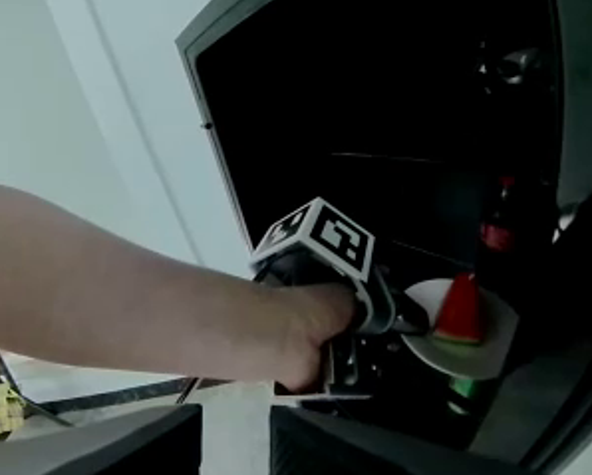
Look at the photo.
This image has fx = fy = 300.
1. The spot at (x=499, y=320) is it farther from camera than the spot at (x=149, y=4)?
No
2. which is deeper the spot at (x=171, y=247) or the spot at (x=104, y=100)
spot at (x=171, y=247)
3. Is the spot at (x=126, y=82) less than 51 inches out from the lens?
Yes
4. The spot at (x=96, y=38) — depth (inches)?
21.6
5. In this picture, how far from the camera is the spot at (x=56, y=128) (inches)?
24.5
